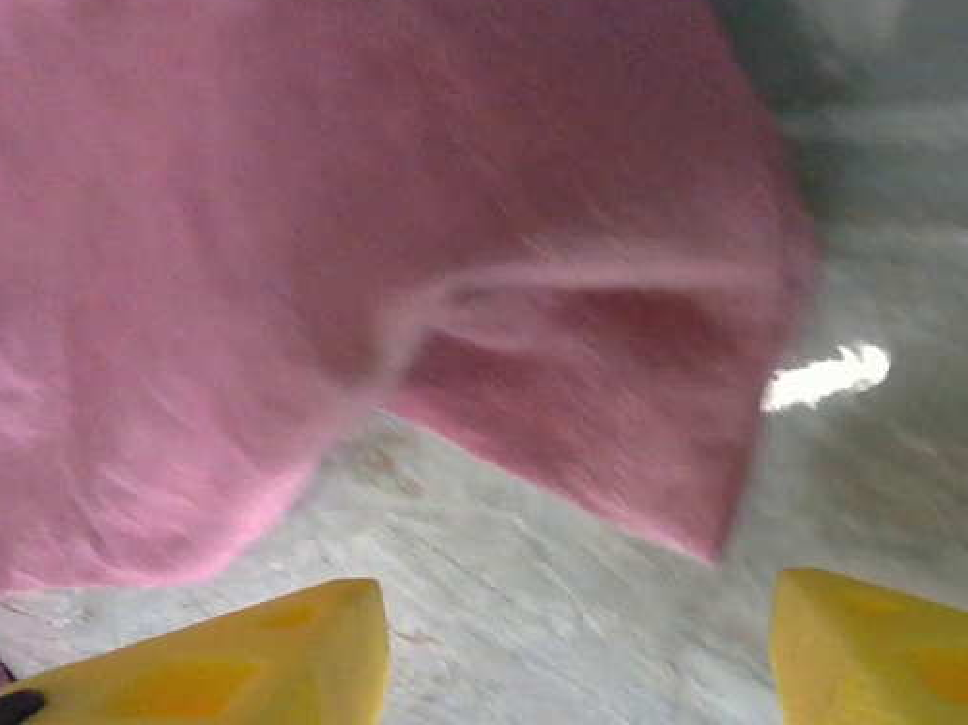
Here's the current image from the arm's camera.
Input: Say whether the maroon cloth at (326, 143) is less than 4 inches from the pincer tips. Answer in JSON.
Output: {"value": true}
